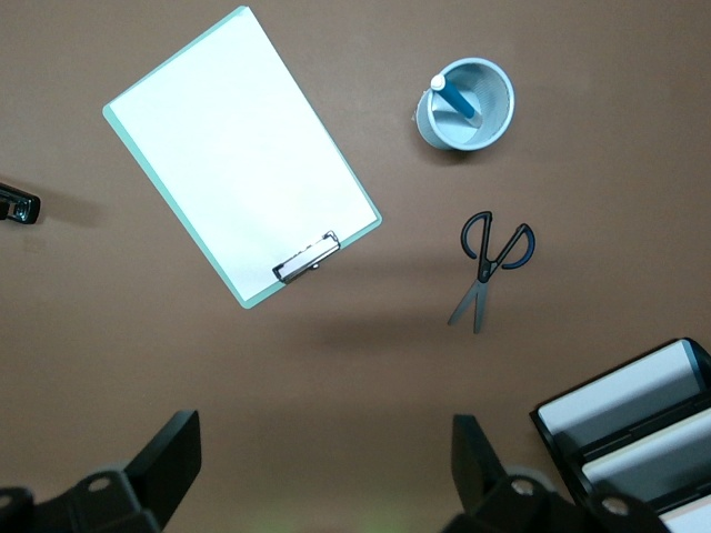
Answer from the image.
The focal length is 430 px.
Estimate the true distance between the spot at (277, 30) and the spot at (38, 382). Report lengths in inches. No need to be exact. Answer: 23 inches
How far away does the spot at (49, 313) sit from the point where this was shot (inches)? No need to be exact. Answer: 23 inches
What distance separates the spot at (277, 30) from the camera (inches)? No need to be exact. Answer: 20 inches
